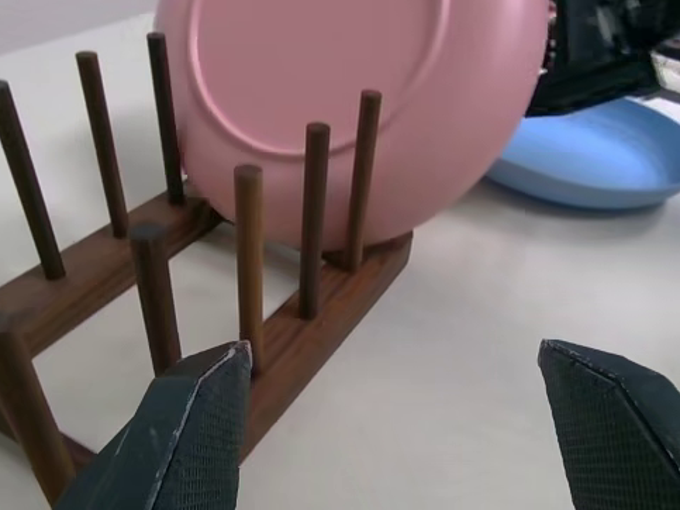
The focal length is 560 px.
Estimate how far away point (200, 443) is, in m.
0.075
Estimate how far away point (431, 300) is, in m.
0.280
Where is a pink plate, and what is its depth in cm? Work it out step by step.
Pixel: (275, 50)
Edges: (176, 110), (524, 110)
Span in pixels = 524 - 176 = 348 px
True span ≈ 15.6 cm
Distance = focal length × true span / span in pixels = 560 × 15.6 / 348 = 25.1 cm
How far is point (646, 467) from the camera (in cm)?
6.9
